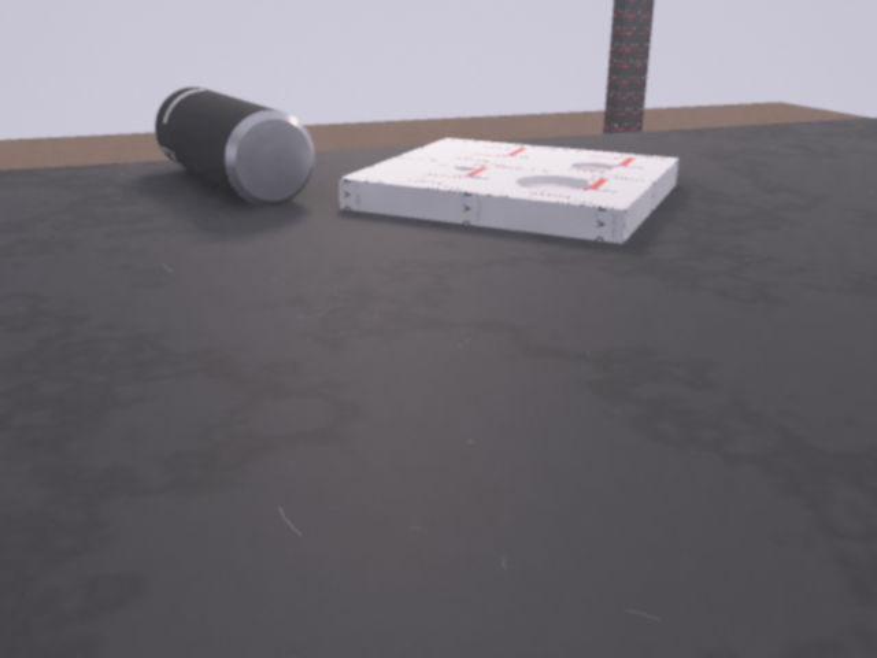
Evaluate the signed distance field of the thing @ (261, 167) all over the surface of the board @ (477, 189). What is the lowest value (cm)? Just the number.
2.1
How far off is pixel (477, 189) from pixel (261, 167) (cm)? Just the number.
12.0
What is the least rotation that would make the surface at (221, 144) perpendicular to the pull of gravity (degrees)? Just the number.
72
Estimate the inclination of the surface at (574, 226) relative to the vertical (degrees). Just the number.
0
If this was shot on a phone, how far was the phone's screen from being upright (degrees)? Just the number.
21
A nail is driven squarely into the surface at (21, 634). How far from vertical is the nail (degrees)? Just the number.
0
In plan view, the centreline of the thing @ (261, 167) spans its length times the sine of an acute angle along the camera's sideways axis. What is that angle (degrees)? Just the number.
34
